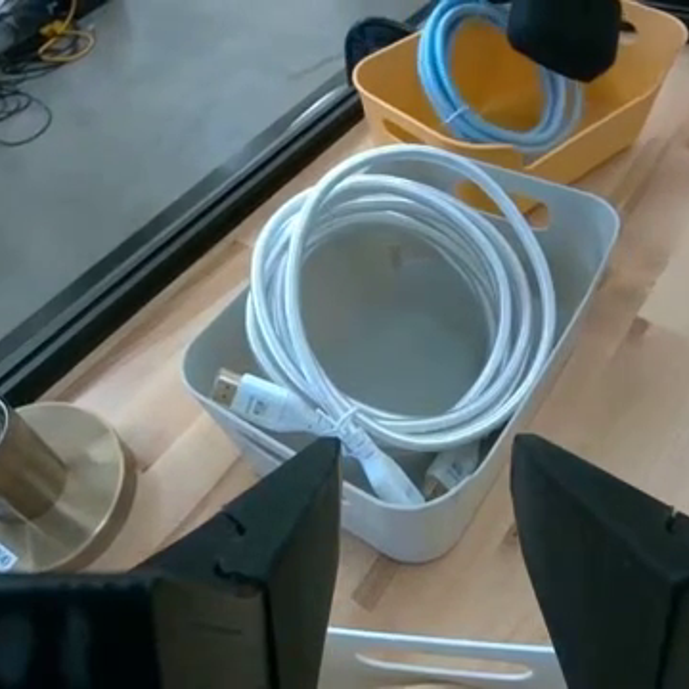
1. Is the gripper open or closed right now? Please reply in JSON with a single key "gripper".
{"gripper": "open"}
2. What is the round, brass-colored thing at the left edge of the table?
A metal base with a post
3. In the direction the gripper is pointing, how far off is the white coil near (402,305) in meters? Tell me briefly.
Still 0.280 m.
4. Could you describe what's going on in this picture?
A gripper with dark fingers is positioned over a wooden tabletop holding plastic bins. A gray bin contains a coiled white cable, and an orange-yellow bin behind it holds a coiled blue cable. A gray floor with some loose cables is visible past the table's edge.
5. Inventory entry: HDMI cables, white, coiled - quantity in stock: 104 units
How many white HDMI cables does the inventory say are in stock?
The inventory lists 104 units in stock.
